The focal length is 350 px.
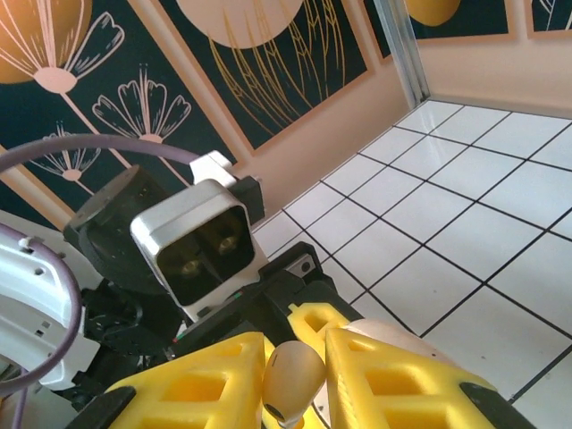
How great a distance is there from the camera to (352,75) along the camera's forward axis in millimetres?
764

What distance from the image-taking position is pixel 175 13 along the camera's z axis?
598 millimetres

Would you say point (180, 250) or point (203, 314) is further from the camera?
point (203, 314)

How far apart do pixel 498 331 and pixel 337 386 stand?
1.188ft

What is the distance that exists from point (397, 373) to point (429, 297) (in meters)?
0.391

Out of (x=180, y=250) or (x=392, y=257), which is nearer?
(x=180, y=250)

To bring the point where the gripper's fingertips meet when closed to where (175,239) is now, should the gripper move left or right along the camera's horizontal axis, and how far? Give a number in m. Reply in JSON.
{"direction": "left", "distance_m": 0.042}

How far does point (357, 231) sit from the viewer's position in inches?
22.47

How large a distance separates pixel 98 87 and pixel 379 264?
0.542 m

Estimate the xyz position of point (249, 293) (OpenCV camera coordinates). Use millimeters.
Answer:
(-18, 39, 181)

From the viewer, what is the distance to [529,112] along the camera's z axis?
0.580 m

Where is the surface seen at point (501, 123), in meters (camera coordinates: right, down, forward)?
(0.364, -0.159, 0.590)

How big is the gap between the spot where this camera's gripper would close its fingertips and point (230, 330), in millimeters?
86

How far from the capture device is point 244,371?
6.9cm

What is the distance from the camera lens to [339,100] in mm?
771

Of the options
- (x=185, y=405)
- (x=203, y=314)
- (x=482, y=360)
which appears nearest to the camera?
(x=185, y=405)

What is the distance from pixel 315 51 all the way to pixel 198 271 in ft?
2.227

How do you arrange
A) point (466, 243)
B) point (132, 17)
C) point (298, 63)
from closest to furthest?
point (466, 243) → point (132, 17) → point (298, 63)

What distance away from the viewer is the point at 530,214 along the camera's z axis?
0.437 meters

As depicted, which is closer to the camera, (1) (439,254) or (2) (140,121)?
(1) (439,254)

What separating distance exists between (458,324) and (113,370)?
0.403 metres

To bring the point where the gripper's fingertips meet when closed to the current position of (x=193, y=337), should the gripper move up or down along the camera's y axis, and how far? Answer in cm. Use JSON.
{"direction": "down", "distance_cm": 2.2}

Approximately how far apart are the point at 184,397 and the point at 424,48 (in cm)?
84.1

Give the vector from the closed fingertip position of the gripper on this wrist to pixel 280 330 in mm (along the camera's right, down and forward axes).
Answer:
(-5, 20, 77)

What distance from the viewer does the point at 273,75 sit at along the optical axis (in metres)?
0.700

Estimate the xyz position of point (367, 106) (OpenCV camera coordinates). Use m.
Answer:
(0.187, -0.253, 0.801)

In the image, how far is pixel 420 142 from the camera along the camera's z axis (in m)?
0.665
